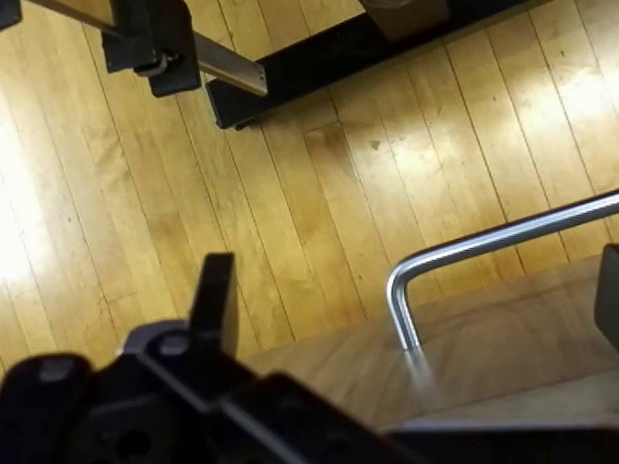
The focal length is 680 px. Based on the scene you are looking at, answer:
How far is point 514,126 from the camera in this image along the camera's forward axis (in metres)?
0.902

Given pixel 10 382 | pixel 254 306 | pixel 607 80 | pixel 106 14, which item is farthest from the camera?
pixel 254 306

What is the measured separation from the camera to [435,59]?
919 millimetres

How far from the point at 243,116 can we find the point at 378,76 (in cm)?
19.7

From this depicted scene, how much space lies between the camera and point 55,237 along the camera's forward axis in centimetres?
108.0

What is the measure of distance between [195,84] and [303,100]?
68.8cm

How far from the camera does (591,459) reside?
0.093 metres

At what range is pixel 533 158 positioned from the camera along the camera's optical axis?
0.901m

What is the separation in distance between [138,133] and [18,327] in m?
0.381

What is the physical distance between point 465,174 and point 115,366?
84.5 centimetres

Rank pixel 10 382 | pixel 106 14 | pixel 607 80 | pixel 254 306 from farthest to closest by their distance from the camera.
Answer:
pixel 254 306
pixel 607 80
pixel 106 14
pixel 10 382

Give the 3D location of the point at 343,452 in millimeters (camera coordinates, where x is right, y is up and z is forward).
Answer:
(4, -28, 86)

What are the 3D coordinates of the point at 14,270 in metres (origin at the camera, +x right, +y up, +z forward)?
(-0.485, -0.063, 1.101)

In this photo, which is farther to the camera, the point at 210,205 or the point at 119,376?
the point at 210,205

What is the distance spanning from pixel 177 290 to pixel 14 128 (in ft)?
1.279

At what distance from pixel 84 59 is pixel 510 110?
25.76 inches

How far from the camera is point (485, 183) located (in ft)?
3.006

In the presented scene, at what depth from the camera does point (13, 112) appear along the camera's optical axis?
1096 millimetres

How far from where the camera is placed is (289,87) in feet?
2.942

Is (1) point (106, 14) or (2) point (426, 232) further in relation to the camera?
(2) point (426, 232)

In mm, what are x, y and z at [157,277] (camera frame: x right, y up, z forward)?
(-234, -69, 1036)

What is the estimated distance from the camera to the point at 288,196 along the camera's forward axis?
0.979m

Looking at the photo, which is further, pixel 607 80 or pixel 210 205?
pixel 210 205
